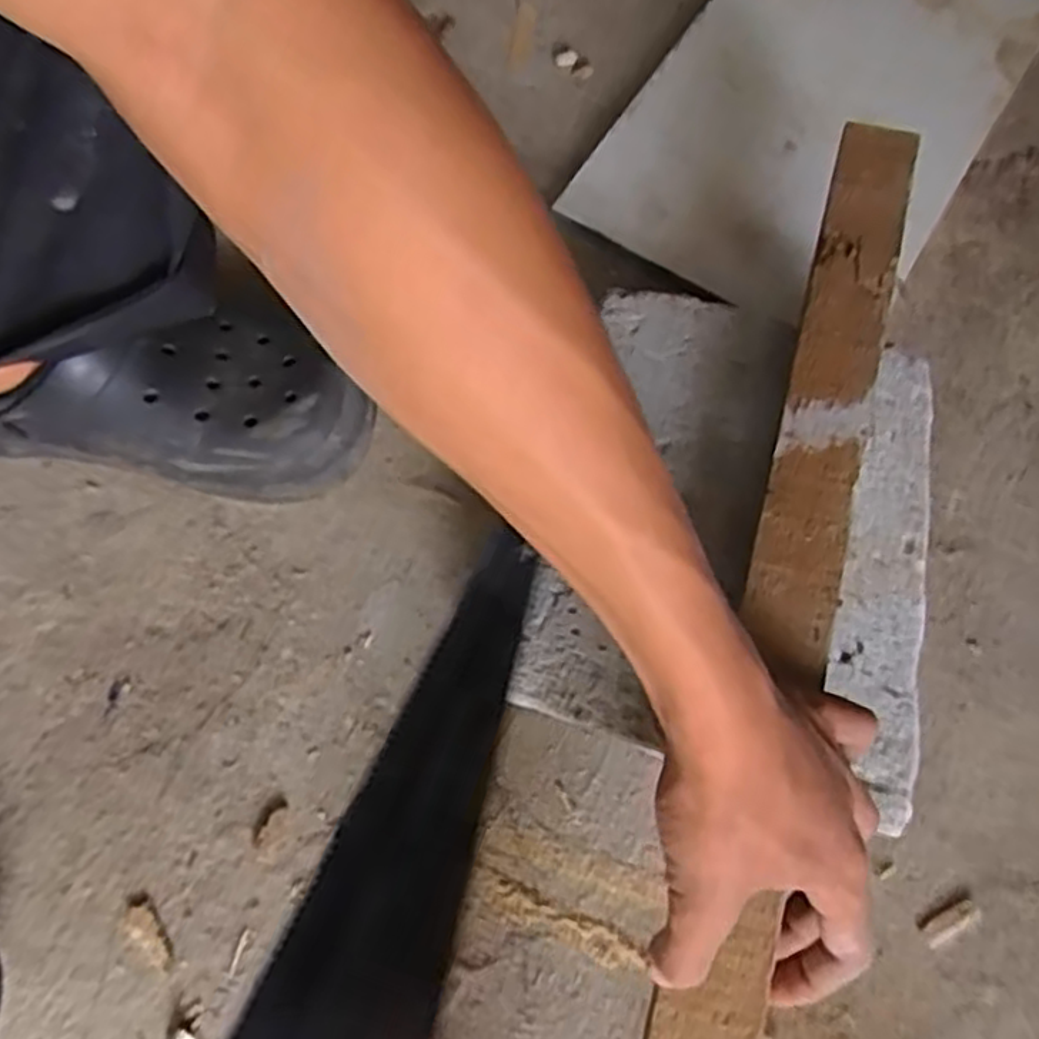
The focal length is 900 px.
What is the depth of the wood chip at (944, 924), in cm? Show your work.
Endpoints: (921, 937), (976, 901)
Real size ~ 3.3 cm
Size in pixels = sqrt((976 - 921)**2 + (937 - 901)**2) = 66 px
Depth = focal length * real size / size in pixels = 900 * 3.3 / 66 = 45.0 cm
